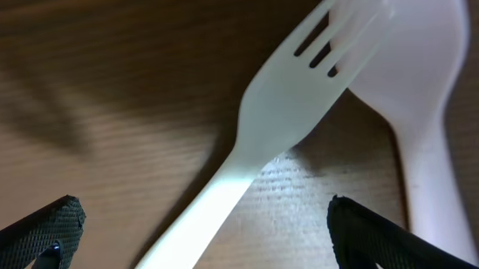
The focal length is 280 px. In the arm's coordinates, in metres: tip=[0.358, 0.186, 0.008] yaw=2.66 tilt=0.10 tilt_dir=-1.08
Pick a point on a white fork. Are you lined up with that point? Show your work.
White fork: pixel (291, 94)
Going straight down, the gripper lands at: (203, 177)
Gap right in the image ≈ 0.030 m
Gap up in the image ≈ 0.036 m
Image right, in the arm's axes = (cos(yaw), sin(yaw)) = (cos(2.66), sin(2.66)) = (-0.886, 0.463)
Image up, in the arm's axes = (-sin(yaw), cos(yaw)) = (-0.463, -0.886)
Move = gap right × image right + gap up × image up = 0.030 × (-0.886, 0.463) + 0.036 × (-0.463, -0.886) = (-0.043, -0.018) m
Goal = tip + move = (0.358, 0.186) + (-0.043, -0.018) = (0.315, 0.168) m
Distance to move = √((-0.043)² + (-0.018)²) = 0.047 m
Lined up (within 0.02 m)? 0.047 ≥ 0.02, so no
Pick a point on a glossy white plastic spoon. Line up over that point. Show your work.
Glossy white plastic spoon: pixel (404, 83)
Going straight down, the gripper lands at: (203, 177)
Gap right in the image ≈ 0.065 m
Gap up in the image ≈ 0.041 m
Image right, in the arm's axes = (cos(yaw), sin(yaw)) = (cos(2.66), sin(2.66)) = (-0.886, 0.463)
Image up, in the arm's axes = (-sin(yaw), cos(yaw)) = (-0.463, -0.886)
Move = gap right × image right + gap up × image up = 0.065 × (-0.886, 0.463) + 0.041 × (-0.463, -0.886) = (-0.077, -0.006) m
Goal = tip + move = (0.358, 0.186) + (-0.077, -0.006) = (0.281, 0.180) m
Distance to move = √((-0.077)² + (-0.006)²) = 0.077 m
Lined up before the move (within 0.02 m)? 0.077 ≥ 0.02, so no
